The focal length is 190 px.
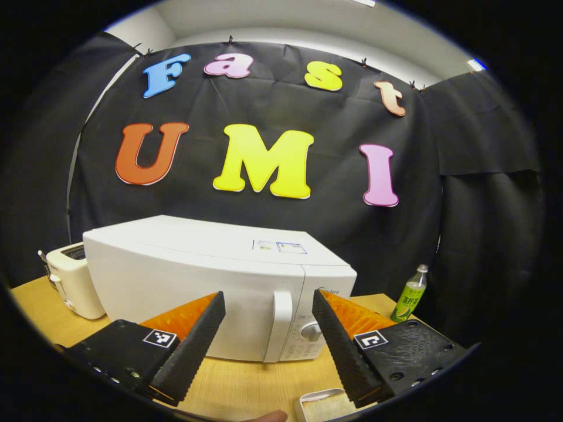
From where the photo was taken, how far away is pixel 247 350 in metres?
0.22

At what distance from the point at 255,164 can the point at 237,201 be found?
0.17m

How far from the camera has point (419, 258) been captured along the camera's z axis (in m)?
0.72

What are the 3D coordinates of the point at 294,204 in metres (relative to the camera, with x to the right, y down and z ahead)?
(0.047, -0.027, 0.667)

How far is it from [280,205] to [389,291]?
27.31 inches

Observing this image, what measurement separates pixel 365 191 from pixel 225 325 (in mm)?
670

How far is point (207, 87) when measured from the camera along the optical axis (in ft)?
2.01

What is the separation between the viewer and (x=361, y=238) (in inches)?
26.76

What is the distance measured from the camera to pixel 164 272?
0.18 metres

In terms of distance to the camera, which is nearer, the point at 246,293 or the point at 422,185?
the point at 246,293

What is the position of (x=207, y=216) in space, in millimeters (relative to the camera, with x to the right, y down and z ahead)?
(-266, 22, 636)

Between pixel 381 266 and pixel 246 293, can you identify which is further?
pixel 381 266

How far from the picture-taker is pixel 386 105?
71.4 centimetres

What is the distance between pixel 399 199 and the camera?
2.302 feet

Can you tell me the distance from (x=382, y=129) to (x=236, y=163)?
0.68 metres

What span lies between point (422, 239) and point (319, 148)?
2.257ft

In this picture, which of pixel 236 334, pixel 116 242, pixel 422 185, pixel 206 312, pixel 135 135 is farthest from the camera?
pixel 422 185

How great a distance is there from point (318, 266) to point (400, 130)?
0.89 meters

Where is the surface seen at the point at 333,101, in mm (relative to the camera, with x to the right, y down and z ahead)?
(244, -567, 694)

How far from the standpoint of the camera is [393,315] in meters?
0.38

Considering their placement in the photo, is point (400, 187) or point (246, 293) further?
point (400, 187)

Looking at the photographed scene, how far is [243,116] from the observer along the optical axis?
2.134 ft

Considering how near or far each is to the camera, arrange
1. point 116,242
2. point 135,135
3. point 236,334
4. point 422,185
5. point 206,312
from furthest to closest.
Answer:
point 422,185, point 135,135, point 236,334, point 116,242, point 206,312
